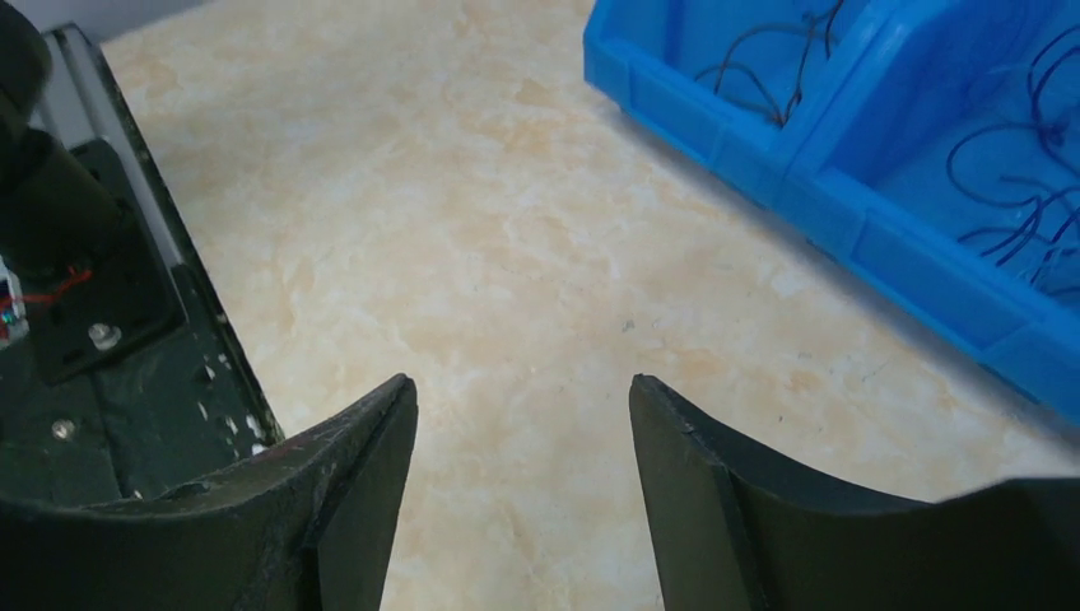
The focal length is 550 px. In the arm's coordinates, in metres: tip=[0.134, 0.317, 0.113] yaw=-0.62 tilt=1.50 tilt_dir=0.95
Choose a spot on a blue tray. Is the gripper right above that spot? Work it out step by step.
Blue tray: pixel (912, 162)
Spot straight below the gripper: (549, 503)
Offset right in the image ≈ 0.216 m
Offset up in the image ≈ 0.183 m
Image right, in the arm's axes = (cos(yaw), sin(yaw)) = (cos(-0.62), sin(-0.62)) = (0.814, -0.581)
Image up, in the arm's axes = (-sin(yaw), cos(yaw)) = (0.581, 0.814)
Move = offset right × image right + offset up × image up = 0.216 × (0.814, -0.581) + 0.183 × (0.581, 0.814) = (0.282, 0.023) m
Target = tip + move = (0.134, 0.317) + (0.282, 0.023) = (0.416, 0.340) m
Length of the move = √(0.282² + 0.023²) = 0.283 m
Lined up (within 0.02 m)? 0.283 ≥ 0.02, so no
